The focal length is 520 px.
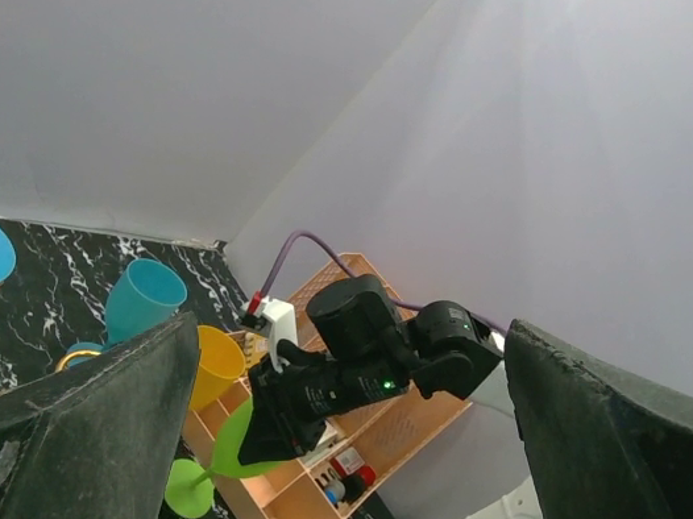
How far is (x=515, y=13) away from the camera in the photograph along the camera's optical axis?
920 mm

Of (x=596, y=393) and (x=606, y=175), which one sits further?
(x=606, y=175)

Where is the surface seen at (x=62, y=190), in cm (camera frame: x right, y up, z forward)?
(-47.1, 11.5, 86.0)

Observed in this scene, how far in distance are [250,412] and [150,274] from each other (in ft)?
0.838

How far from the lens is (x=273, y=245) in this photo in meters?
1.183

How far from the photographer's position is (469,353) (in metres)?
0.448

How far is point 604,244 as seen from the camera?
0.790 metres

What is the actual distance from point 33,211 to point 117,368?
2.879 ft

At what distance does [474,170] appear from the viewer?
92.2 cm

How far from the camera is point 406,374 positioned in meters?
0.463

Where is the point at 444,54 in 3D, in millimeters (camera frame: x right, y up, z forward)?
(190, 395, 992)

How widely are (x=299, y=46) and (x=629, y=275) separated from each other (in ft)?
2.217

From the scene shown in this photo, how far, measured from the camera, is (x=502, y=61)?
0.921 meters

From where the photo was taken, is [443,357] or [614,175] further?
[614,175]

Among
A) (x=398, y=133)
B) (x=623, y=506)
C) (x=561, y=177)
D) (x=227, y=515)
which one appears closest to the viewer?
(x=623, y=506)

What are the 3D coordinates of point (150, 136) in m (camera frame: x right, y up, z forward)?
(-0.336, 0.212, 0.893)

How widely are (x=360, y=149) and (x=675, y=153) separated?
566 mm

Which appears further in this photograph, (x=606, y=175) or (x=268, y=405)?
(x=606, y=175)

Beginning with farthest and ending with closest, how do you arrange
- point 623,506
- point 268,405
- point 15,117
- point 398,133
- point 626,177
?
1. point 398,133
2. point 626,177
3. point 15,117
4. point 268,405
5. point 623,506

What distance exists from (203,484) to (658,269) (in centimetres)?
70.0

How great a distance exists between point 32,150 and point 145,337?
2.638 feet

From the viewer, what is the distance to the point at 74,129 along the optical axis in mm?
798

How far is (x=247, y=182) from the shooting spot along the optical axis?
1125 millimetres
